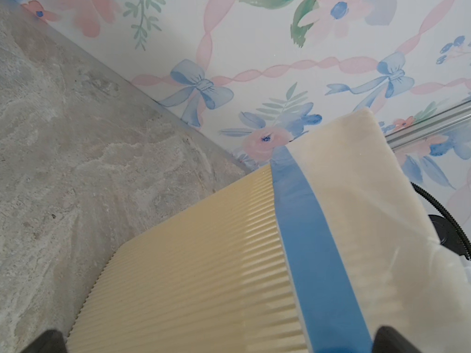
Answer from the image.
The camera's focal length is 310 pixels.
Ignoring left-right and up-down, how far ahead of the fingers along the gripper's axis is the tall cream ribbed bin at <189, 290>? 0.097 metres
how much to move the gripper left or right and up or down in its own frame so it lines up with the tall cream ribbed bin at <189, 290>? 0.021 metres left, 0.086 metres down
